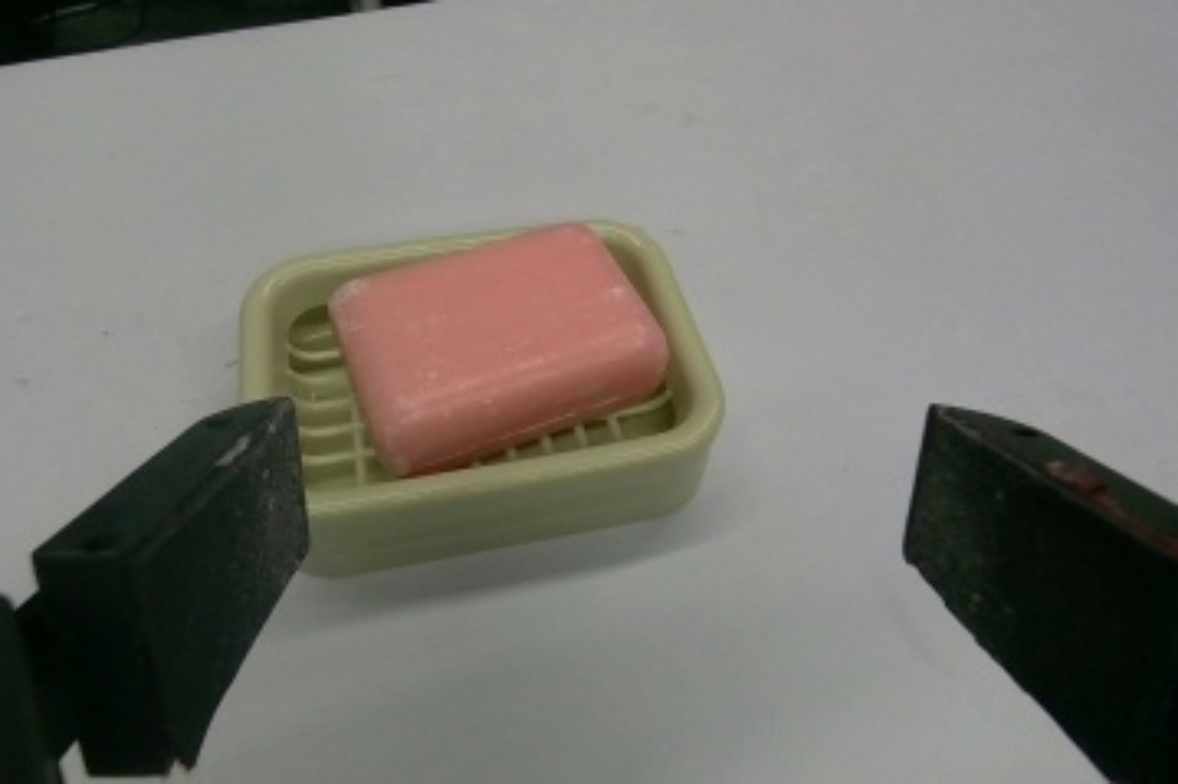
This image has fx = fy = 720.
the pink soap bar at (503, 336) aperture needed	5 centimeters
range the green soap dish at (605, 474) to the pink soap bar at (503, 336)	4 centimeters
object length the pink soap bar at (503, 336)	7 centimeters
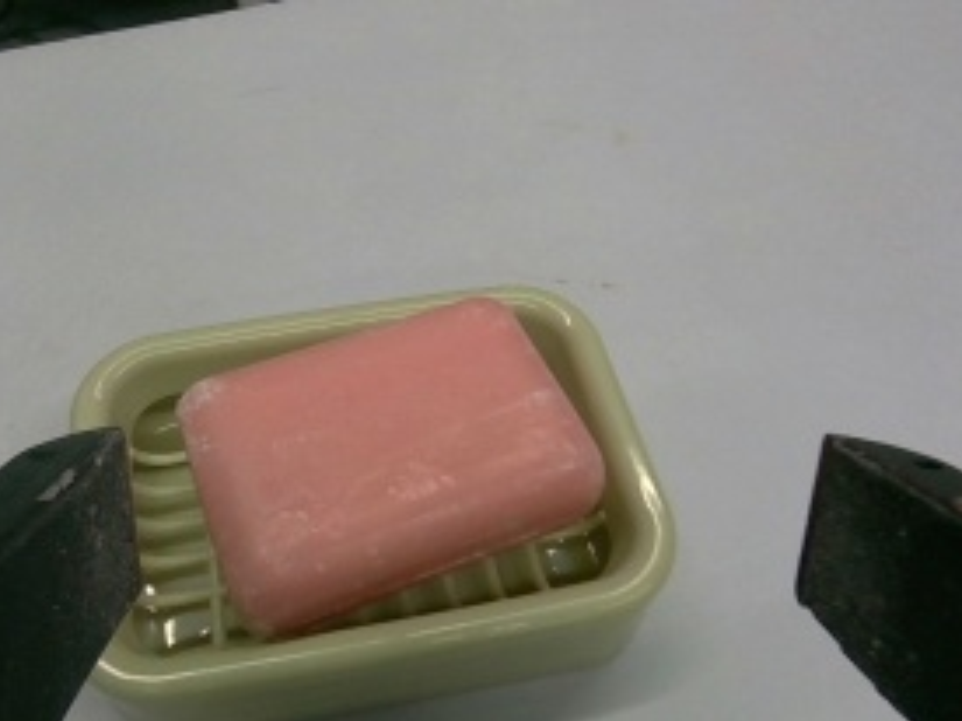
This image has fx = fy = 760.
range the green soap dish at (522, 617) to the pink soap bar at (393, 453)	4 centimeters
